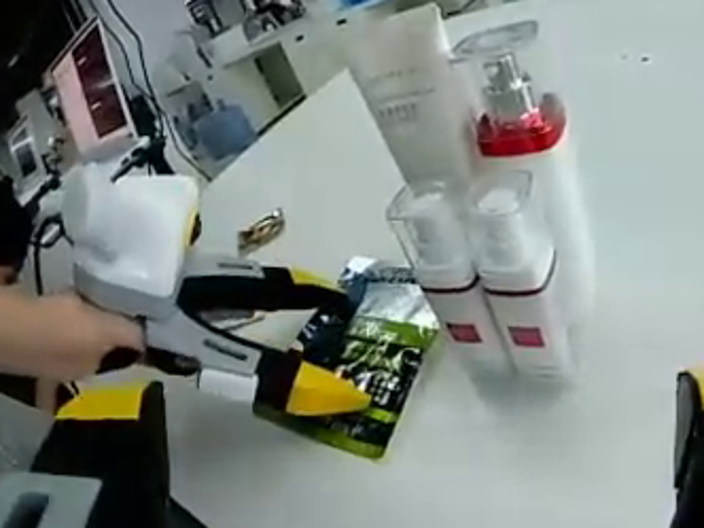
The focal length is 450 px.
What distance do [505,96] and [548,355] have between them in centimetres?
11.7

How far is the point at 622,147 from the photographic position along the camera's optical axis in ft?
1.058

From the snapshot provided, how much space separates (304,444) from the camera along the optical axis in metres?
0.265

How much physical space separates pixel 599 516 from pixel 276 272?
243 millimetres

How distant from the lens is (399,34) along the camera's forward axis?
179 millimetres

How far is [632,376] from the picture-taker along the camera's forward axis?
7.49 inches

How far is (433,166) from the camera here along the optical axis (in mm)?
214

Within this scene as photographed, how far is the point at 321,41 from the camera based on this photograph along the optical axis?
2.703 meters

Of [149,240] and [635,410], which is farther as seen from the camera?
[149,240]

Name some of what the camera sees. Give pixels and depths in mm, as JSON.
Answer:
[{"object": "pump bottle", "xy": [518, 177], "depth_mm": 156}, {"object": "tube", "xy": [406, 113], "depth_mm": 203}, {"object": "sachet", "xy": [370, 357], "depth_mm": 289}]

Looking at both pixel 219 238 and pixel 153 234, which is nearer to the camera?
pixel 153 234

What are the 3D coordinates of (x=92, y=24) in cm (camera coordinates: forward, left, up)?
(59.5, 47.0, 37.8)

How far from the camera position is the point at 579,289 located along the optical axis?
0.686 ft

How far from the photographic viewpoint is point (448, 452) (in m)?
0.217

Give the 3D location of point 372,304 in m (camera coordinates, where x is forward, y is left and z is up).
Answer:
(0.328, -0.014, -0.030)

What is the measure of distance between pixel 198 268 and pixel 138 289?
0.239ft

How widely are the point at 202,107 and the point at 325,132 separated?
3.439m

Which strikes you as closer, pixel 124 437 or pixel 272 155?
pixel 124 437
